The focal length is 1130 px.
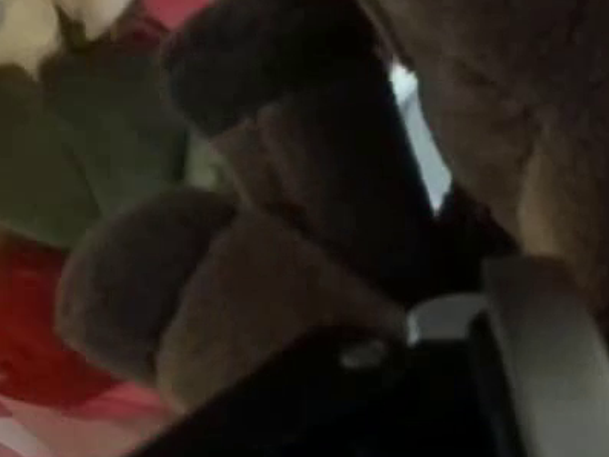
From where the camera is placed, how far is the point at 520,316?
0.410 ft

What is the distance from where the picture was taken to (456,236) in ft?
0.579

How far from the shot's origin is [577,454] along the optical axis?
0.096m

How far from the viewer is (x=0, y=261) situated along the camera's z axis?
1.457 ft

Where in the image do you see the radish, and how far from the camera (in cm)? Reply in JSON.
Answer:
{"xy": [17, 319], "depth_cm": 43.8}

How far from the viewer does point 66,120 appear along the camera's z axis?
43.1 cm

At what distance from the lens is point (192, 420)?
0.355 ft

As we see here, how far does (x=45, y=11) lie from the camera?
0.411 meters

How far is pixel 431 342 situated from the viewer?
0.424 ft
